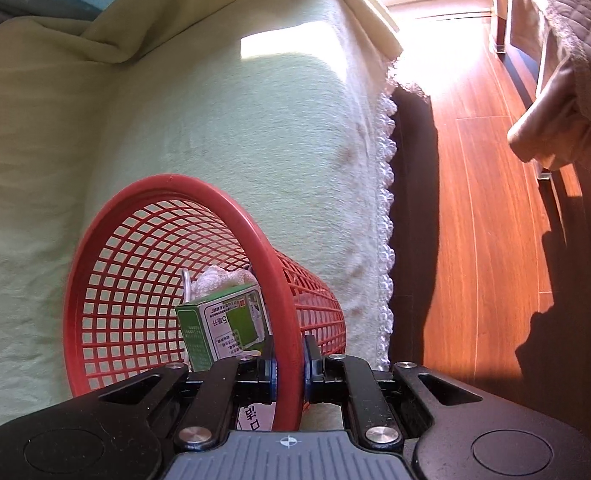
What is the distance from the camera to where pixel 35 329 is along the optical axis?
17.50 inches

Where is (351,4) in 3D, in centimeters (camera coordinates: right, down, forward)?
(10.1, -42.0, 44.1)

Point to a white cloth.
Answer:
[221, 277]

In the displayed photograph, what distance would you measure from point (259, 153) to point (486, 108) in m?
0.65

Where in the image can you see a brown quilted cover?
[578,49]

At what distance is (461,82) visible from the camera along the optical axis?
0.71 metres

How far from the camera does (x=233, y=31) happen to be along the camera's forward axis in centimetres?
47.0

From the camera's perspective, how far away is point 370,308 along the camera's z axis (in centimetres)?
41.6

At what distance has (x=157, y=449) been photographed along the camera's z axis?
46 mm

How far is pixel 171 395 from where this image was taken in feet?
0.23

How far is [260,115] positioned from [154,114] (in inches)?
9.84

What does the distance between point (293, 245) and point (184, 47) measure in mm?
490

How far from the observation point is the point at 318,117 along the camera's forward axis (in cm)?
38.2

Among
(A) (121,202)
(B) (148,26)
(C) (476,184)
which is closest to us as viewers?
(A) (121,202)

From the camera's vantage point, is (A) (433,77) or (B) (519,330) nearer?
(B) (519,330)

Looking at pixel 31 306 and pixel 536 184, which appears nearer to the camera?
pixel 31 306

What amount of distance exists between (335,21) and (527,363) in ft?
2.49

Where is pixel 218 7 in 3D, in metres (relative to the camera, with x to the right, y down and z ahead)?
(-0.148, -0.470, 0.495)

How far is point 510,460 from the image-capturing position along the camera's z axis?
0.127ft

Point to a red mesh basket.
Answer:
(127, 279)
